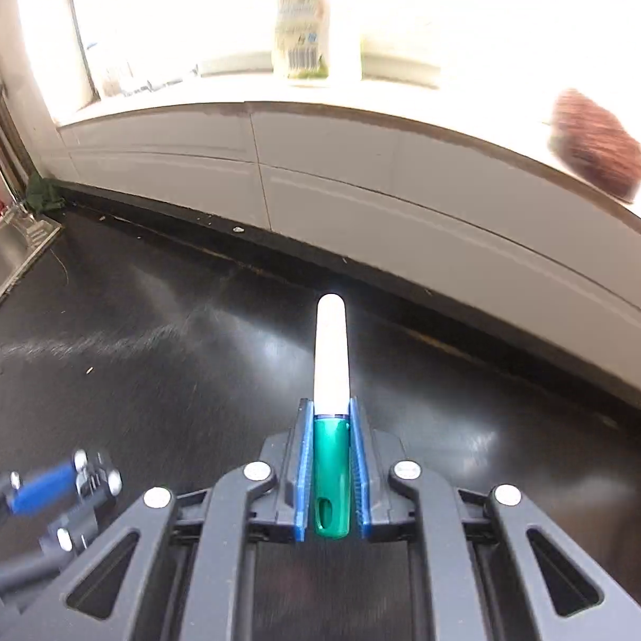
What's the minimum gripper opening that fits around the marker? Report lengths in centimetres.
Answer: 1.1 cm
